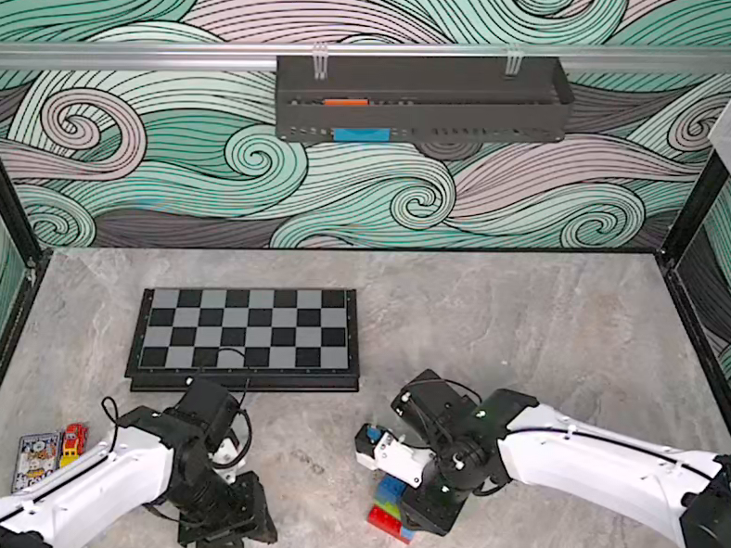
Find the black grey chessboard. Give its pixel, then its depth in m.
(283, 339), 1.057 m
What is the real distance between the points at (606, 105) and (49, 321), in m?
0.971
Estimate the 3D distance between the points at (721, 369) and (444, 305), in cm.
47.0
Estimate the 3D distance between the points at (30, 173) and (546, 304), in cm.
91.3
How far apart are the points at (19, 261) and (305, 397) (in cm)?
62.0
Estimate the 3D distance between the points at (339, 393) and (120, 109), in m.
0.562
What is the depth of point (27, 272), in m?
1.259
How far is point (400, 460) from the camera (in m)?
0.798
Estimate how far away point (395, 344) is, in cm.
110.6
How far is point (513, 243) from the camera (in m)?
1.264
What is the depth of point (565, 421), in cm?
60.3
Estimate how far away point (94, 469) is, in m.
0.554
